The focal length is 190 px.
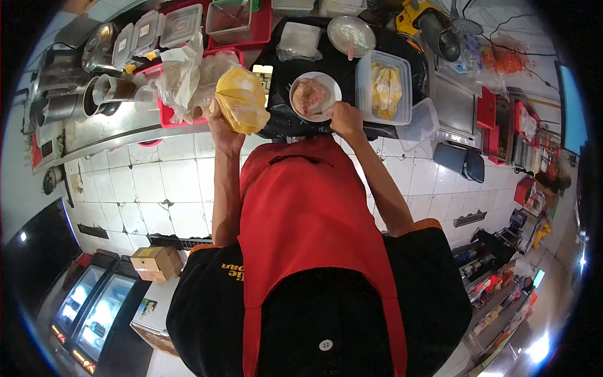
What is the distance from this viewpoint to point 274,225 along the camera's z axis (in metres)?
0.288

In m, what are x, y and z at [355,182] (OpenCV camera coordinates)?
(0.134, -0.017, 0.435)

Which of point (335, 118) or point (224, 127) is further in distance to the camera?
point (335, 118)

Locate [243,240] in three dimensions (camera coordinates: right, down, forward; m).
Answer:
(-0.087, 0.082, 0.296)

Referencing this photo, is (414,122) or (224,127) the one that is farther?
(414,122)

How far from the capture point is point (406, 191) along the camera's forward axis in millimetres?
1796

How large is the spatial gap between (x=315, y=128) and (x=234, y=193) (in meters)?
0.361

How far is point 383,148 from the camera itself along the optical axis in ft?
5.198

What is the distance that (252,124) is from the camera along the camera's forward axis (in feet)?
1.292

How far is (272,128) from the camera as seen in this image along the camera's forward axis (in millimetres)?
639

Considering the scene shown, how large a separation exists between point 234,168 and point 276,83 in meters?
0.351

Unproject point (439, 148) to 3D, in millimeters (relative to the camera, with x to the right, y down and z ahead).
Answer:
(1519, -433, 1627)

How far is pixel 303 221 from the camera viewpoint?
282 millimetres

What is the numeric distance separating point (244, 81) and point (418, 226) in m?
0.481

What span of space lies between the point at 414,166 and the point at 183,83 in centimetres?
195.5

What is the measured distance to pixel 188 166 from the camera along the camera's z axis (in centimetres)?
148.0

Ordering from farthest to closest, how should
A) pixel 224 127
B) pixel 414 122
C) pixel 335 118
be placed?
pixel 414 122 > pixel 335 118 > pixel 224 127

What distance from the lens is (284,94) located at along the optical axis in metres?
0.594

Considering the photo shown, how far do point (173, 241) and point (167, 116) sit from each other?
167.3 cm

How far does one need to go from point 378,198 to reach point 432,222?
0.499 feet

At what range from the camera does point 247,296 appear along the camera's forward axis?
0.199 metres

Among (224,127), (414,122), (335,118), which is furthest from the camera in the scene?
(414,122)
